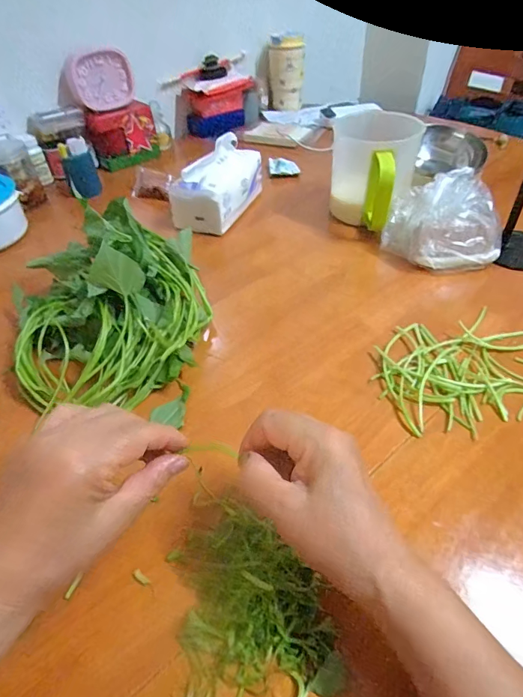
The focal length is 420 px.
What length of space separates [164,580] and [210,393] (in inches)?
6.94

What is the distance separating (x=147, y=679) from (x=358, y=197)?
61.4 centimetres

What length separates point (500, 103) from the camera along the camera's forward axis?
3.811ft

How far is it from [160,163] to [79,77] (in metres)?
0.246

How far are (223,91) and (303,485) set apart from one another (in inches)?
39.98

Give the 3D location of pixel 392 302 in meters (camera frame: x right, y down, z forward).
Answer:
(0.165, -0.058, 0.523)

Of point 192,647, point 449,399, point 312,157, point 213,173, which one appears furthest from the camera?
point 312,157

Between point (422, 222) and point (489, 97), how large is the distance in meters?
0.937

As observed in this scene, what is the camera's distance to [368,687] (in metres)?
0.259

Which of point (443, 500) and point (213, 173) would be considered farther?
point (213, 173)

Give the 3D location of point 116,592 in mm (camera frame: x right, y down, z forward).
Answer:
(-107, 179, 306)

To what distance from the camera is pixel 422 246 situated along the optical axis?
54.7 cm

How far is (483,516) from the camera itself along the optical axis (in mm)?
328

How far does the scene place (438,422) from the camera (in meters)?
0.394

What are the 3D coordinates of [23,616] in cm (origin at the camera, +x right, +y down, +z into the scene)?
(-12.6, 14.2, 22.1)

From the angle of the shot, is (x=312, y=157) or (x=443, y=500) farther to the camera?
(x=312, y=157)

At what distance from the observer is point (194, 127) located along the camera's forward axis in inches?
39.69

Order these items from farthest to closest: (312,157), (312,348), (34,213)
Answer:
(312,157), (34,213), (312,348)

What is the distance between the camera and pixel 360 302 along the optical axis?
530 millimetres

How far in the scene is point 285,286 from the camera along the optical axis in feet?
1.866

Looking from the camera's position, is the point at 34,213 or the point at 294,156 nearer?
the point at 34,213

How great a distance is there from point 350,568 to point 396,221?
0.488 m

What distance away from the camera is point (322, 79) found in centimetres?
124.2
